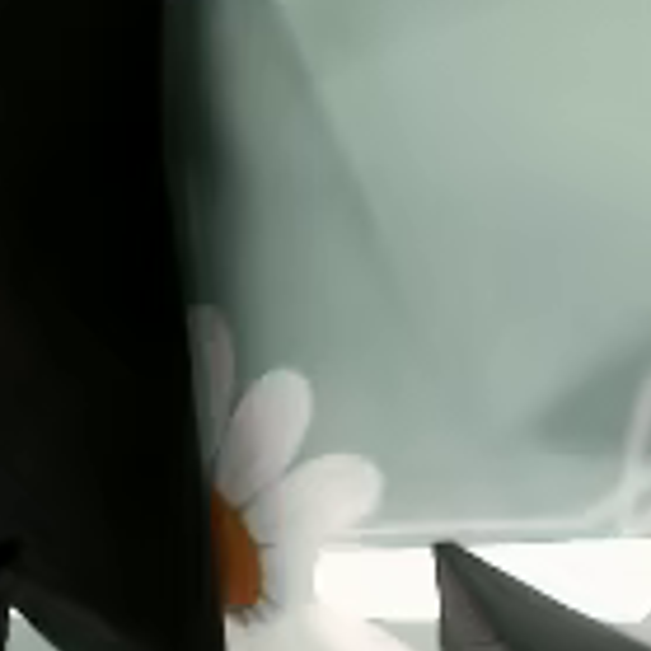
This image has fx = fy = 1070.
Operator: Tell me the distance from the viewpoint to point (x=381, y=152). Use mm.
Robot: 158 millimetres
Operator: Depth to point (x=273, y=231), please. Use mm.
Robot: 178 millimetres
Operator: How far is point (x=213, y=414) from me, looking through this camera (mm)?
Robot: 205 millimetres
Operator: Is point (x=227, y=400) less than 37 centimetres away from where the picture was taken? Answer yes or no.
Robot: yes
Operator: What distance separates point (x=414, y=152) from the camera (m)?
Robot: 0.155 metres
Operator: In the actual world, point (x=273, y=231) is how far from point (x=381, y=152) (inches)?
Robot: 1.1 inches
